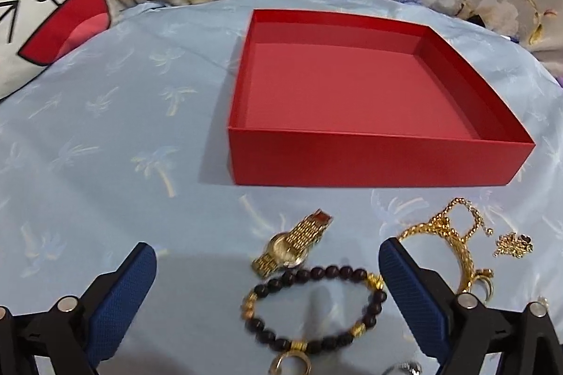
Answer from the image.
The real width of the gold watch at pixel [288, 249] is roughly 20 mm.
The estimated distance from the gold watch at pixel [288, 249] to the red box at pixel [340, 99] is 166 mm.
Comparing how far the gold watch at pixel [288, 249] and the red box at pixel [340, 99] are from the camera, the farther is the red box.
